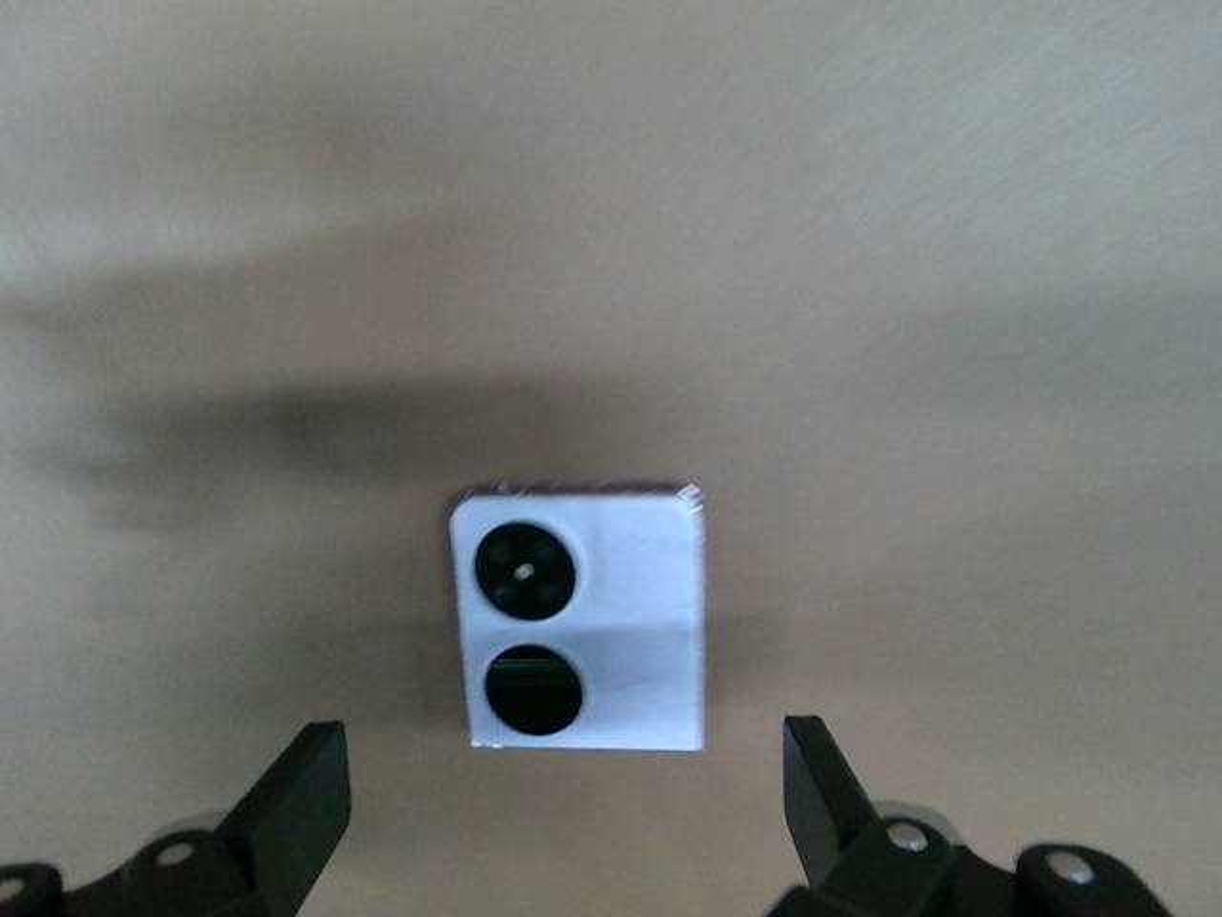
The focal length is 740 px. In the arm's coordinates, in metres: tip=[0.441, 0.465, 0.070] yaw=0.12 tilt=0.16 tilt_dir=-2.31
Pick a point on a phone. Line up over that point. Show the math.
Phone: pixel (579, 577)
Where the gripper would land: (599, 622)
Error right in the image ≈ -0.006 m
Error up in the image ≈ 0.014 m
Image right, in the arm's axes = (cos(yaw), sin(yaw)) = (cos(0.12), sin(0.12)) = (0.993, 0.120)
Image up, in the arm's axes = (-sin(yaw), cos(yaw)) = (-0.120, 0.993)
Move = error right × image right + error up × image up = -0.006 × (0.993, 0.120) + 0.014 × (-0.120, 0.993) = (-0.008, 0.013) m
Goal = tip + move = (0.441, 0.465) + (-0.008, 0.013) = (0.433, 0.478) m
Distance to move = √((-0.008)² + 0.013²) = 0.015 m
Lined up before moving (within 0.02 m)? 0.015 < 0.02, so yes
